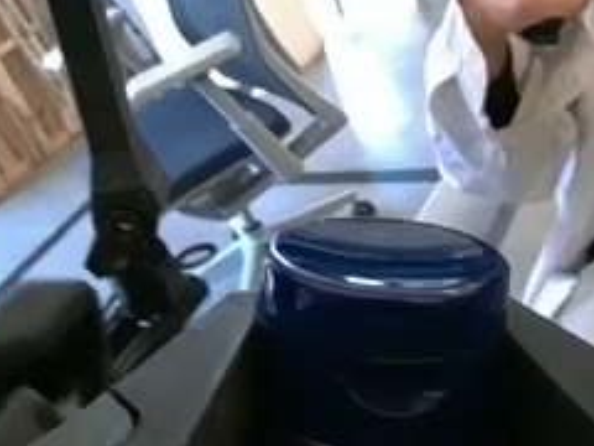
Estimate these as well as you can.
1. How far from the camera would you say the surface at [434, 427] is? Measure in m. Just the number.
0.09
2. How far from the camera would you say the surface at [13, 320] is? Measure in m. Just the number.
0.19
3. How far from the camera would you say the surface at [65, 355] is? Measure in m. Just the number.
0.20
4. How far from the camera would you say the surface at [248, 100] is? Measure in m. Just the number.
1.76
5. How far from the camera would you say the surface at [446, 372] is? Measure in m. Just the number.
0.08
